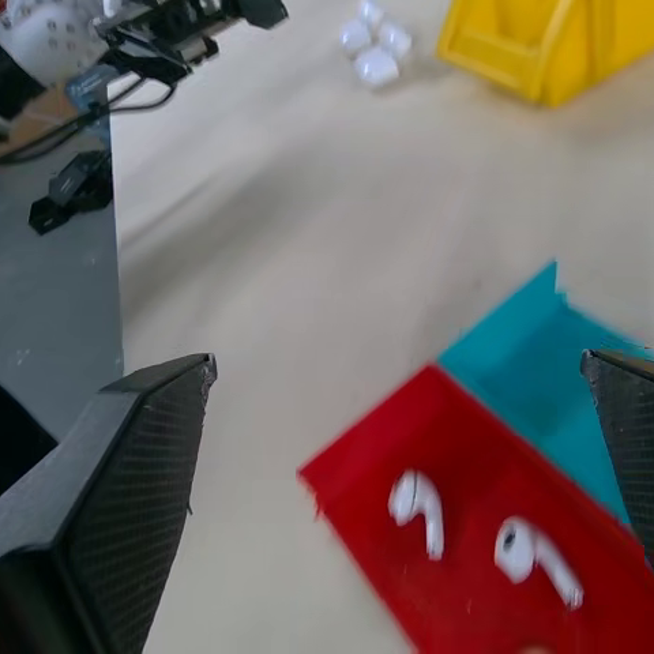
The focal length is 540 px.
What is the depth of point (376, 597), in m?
0.21
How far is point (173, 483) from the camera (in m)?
0.08
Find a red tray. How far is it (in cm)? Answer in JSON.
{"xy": [457, 605], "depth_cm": 19.0}
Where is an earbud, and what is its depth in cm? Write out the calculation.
Position in the image: (414, 496)
Edge pixels: (395, 483), (443, 533)
Apparent span = sqrt((443 - 395)^2 + (533 - 483)^2) = 69 px
Real span: about 2.6 cm
Distance = focal length * real span / apparent span = 540 * 2.6 / 69 = 20.3 cm
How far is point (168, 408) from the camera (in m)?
0.08
